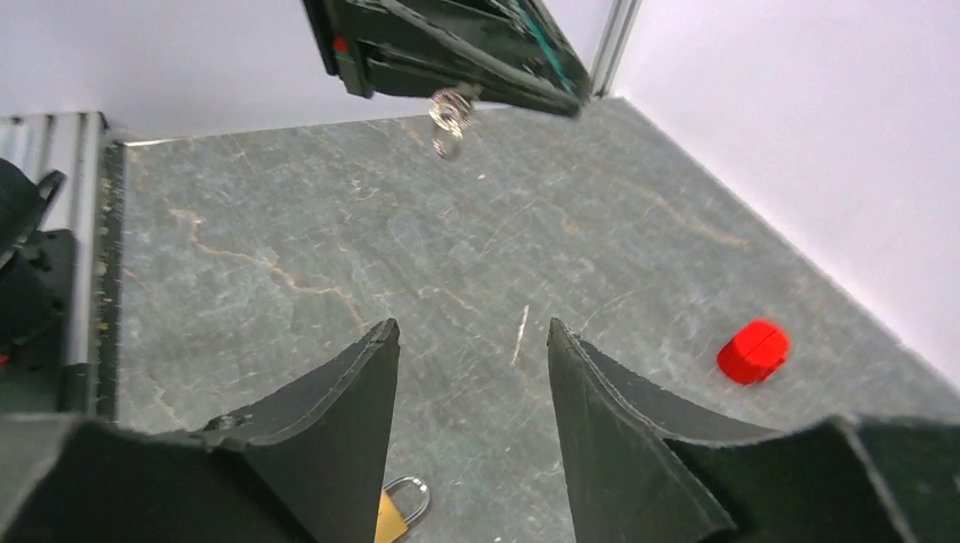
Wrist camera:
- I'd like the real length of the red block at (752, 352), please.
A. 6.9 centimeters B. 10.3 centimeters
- A
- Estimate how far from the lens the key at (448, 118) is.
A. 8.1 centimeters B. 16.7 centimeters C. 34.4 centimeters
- B
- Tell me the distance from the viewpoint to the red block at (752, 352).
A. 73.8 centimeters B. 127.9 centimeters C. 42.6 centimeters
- C
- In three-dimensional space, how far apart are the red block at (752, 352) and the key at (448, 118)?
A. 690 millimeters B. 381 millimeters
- B
